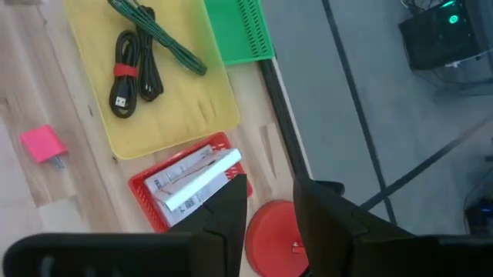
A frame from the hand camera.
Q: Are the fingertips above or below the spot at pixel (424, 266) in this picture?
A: Above
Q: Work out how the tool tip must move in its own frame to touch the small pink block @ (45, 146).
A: Left 10.2 in, down 2.2 in and forward 7.3 in
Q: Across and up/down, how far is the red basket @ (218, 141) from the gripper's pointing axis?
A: Left 2.3 in and down 3.5 in
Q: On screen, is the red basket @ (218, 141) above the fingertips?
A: Yes
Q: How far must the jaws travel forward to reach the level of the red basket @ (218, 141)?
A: 11.1 in
